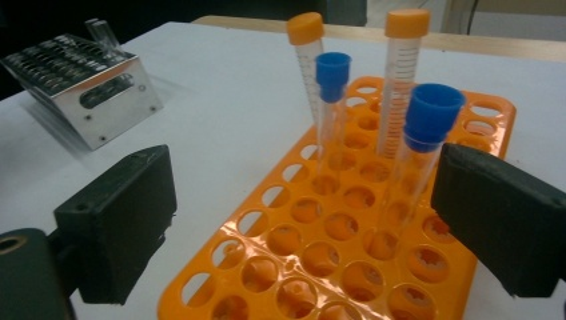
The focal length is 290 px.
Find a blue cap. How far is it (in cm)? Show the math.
Pixel: (333, 62)
Opposite edges: (333, 52), (333, 102)
Size in the image = 102 - 52 = 50 px
True size: about 2.3 cm
Distance from the camera = focal length * true size / size in the image = 290 * 2.3 / 50 = 13.3 cm
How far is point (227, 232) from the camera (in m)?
0.167
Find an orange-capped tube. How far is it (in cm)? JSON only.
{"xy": [305, 27], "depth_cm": 15.8}
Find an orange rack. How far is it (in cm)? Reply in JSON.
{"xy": [286, 264], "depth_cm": 14.7}
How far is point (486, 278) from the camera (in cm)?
17.7
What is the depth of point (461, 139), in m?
0.189
